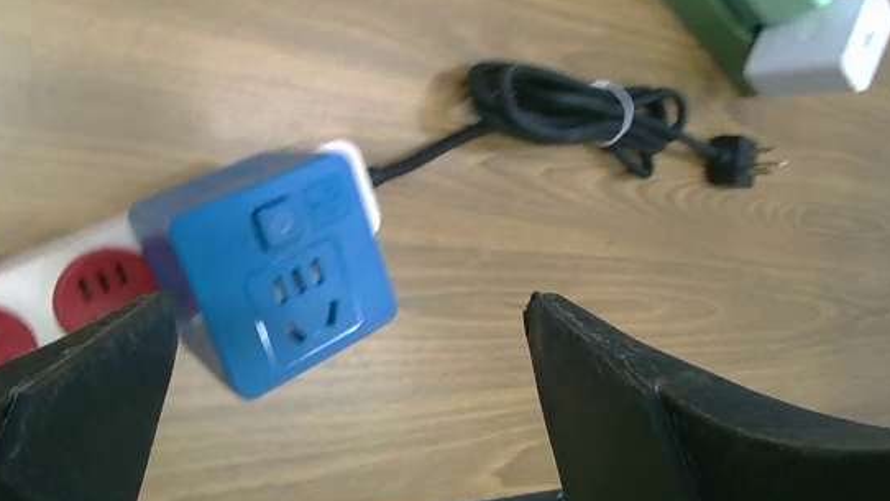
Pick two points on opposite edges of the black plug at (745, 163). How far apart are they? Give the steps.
Physical span ≈ 3.2 cm
Opposite edges: (744, 188), (747, 138)
Span in pixels = √((747 - 744)² + (188 - 138)²) = 50 px
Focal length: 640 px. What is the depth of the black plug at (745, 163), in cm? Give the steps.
Distance from the camera = focal length × physical span / span in pixels = 640 × 3.2 / 50 = 41.0 cm
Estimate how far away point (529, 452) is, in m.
0.370
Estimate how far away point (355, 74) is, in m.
0.295
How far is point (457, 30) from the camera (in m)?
0.322
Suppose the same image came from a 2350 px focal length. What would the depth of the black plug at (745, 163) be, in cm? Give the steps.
Distance from the camera = focal length × physical span / span in pixels = 2350 × 3.2 / 50 = 150.4 cm
